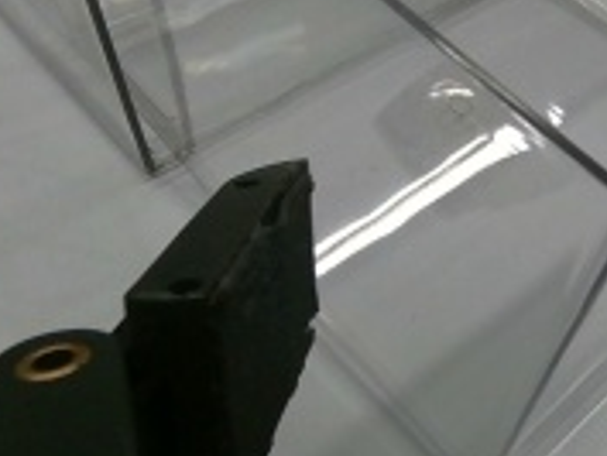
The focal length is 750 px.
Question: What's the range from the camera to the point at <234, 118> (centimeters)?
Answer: 20.7 cm

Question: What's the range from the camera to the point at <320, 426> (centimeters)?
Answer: 15.5 cm

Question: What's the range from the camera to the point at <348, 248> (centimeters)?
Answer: 18.1 cm

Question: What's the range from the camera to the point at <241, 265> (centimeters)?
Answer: 8.0 cm

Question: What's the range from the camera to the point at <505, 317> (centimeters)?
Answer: 16.6 cm

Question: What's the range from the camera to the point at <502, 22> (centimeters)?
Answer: 22.8 cm

